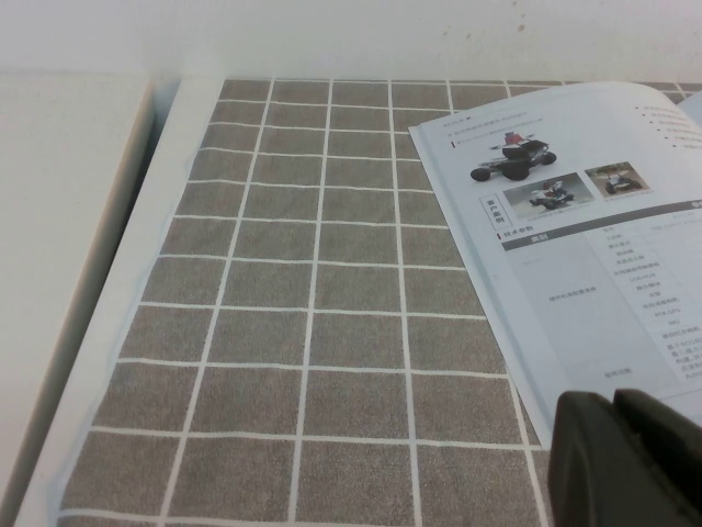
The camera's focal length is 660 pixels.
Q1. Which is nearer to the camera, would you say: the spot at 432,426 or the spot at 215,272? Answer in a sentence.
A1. In the comparison between the spot at 432,426 and the spot at 215,272, the closer to the camera is the spot at 432,426.

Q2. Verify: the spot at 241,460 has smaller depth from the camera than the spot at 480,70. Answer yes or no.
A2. yes

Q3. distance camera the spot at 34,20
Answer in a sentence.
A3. The estimated depth of the spot at 34,20 from the camera is 54.1cm.

